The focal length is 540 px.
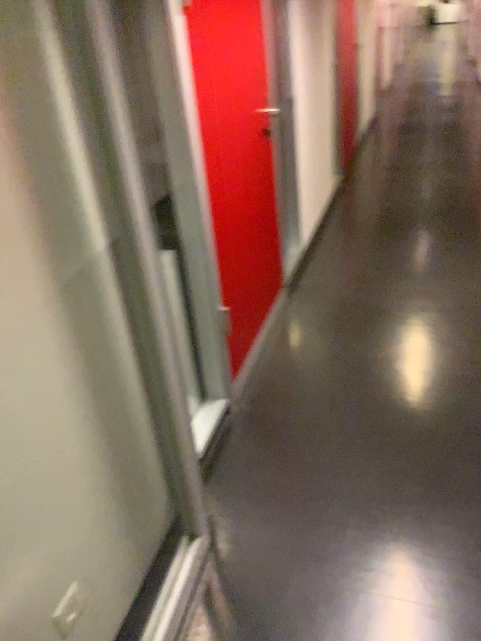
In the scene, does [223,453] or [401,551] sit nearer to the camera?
[401,551]

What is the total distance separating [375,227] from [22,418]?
3.36 metres

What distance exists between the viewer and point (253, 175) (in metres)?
2.21

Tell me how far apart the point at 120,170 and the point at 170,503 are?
40.9 inches

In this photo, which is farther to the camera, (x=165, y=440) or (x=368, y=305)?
(x=368, y=305)

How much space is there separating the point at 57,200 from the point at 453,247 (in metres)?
3.03

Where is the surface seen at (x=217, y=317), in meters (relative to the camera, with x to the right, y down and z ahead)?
(-0.08, 0.02, 2.04)

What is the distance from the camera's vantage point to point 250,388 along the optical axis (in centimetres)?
241

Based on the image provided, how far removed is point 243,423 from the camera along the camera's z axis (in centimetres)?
223

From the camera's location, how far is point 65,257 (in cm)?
111

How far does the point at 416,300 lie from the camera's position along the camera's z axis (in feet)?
9.71

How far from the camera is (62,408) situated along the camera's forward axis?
113 cm

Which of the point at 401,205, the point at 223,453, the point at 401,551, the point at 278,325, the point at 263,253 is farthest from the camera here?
the point at 401,205

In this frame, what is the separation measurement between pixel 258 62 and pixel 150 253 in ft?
4.20

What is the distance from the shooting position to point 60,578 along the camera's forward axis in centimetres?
116

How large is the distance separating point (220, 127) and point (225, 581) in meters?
1.46

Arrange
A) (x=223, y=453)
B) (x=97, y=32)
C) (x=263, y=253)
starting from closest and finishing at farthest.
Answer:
1. (x=97, y=32)
2. (x=223, y=453)
3. (x=263, y=253)

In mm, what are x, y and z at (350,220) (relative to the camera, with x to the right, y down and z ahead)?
(855, -716, 4145)

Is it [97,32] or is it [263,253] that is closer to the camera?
[97,32]

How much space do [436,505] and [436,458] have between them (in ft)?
0.72

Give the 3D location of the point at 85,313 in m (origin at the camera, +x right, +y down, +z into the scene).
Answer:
(-0.34, 0.00, 1.19)

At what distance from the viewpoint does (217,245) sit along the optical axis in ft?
6.33

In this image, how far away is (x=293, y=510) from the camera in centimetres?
181
